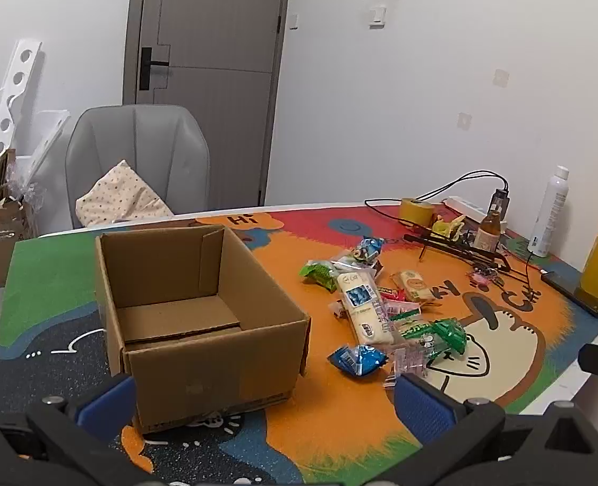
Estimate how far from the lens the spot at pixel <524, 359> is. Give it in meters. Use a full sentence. The scene depth at the spot at pixel <524, 359> is 0.48m.
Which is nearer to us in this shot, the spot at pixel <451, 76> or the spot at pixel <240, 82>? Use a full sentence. Between the spot at pixel <451, 76> and the spot at pixel <240, 82>, the lens is nearest to the spot at pixel <451, 76>.
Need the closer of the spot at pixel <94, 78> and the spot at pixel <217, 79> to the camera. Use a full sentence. Comparing the spot at pixel <94, 78> with the spot at pixel <217, 79>, the nearer to the camera is the spot at pixel <94, 78>.
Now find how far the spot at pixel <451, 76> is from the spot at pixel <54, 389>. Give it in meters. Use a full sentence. The actual distance between the spot at pixel <54, 389> and the spot at pixel <451, 76> is close to 1.38m.
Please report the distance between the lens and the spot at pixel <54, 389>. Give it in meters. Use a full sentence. From the look of it, the spot at pixel <54, 389> is 0.31m from the camera.
